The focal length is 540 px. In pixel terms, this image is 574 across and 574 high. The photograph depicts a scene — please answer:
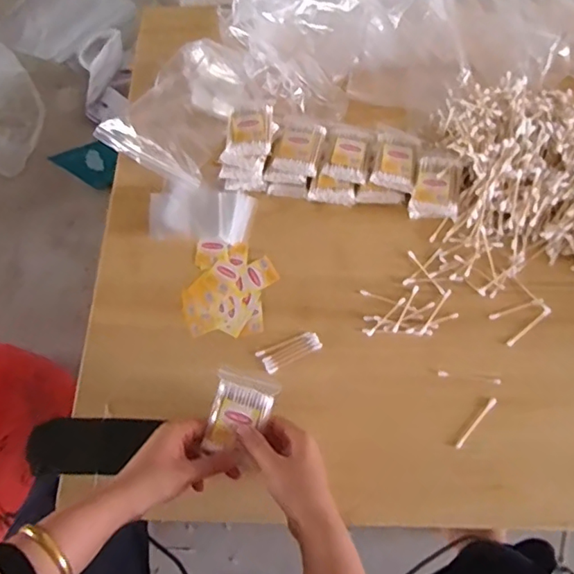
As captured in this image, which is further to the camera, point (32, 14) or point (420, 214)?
point (32, 14)

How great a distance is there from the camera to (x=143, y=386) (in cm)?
65.0

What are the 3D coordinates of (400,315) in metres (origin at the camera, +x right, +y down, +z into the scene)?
(0.139, 0.035, 0.665)

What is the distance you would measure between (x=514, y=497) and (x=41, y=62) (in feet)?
5.56

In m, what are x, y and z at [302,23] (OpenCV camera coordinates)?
(0.022, -0.375, 0.768)

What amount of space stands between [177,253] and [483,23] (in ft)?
1.81

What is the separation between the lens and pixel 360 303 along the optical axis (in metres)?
0.68

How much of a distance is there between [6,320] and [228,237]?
80.3cm

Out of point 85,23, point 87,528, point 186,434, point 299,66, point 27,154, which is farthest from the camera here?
point 85,23

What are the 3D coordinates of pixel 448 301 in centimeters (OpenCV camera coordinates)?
(20.1, 1.8, 67.2)

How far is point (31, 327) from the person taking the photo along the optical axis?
1.26m

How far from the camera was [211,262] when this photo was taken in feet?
2.32

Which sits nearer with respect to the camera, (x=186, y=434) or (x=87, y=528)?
(x=87, y=528)

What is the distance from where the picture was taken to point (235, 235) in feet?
2.37

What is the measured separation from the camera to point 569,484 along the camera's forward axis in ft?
1.94

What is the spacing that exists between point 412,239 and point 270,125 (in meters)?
0.24

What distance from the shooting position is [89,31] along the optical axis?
164.3 centimetres

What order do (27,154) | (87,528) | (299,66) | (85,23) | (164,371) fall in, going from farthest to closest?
1. (85,23)
2. (27,154)
3. (299,66)
4. (164,371)
5. (87,528)

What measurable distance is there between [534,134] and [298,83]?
0.31 meters

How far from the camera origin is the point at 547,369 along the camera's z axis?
0.64 meters

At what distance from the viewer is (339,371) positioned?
0.64 metres

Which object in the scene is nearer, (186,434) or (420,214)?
(186,434)

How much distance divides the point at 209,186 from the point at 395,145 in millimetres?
256
